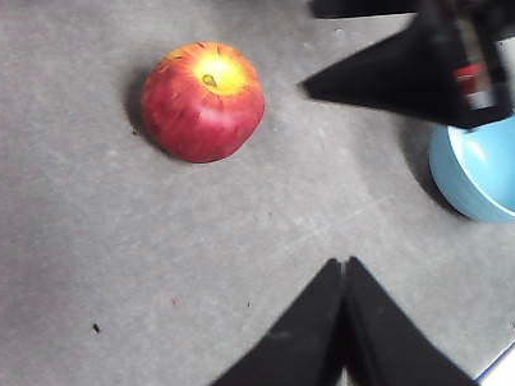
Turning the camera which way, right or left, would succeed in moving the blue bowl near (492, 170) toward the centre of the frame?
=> right
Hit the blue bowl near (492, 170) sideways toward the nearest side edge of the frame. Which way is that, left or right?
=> right
